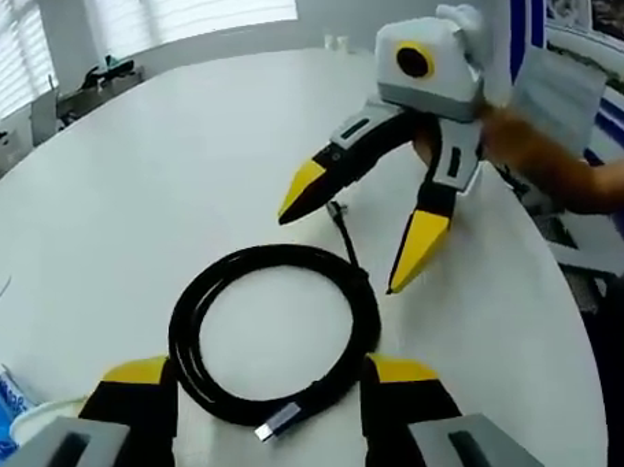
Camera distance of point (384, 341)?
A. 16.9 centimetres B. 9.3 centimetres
A.
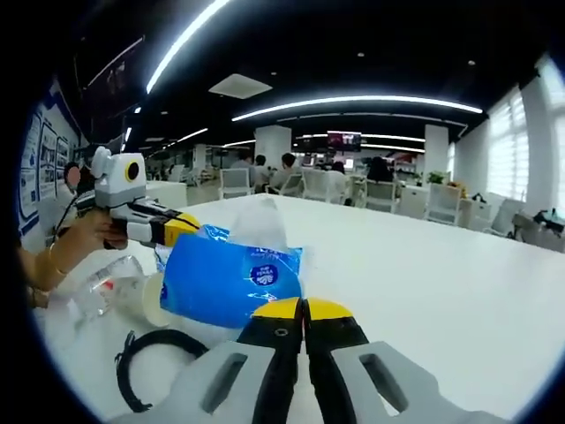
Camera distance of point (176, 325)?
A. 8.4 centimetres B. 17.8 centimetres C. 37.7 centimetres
B.
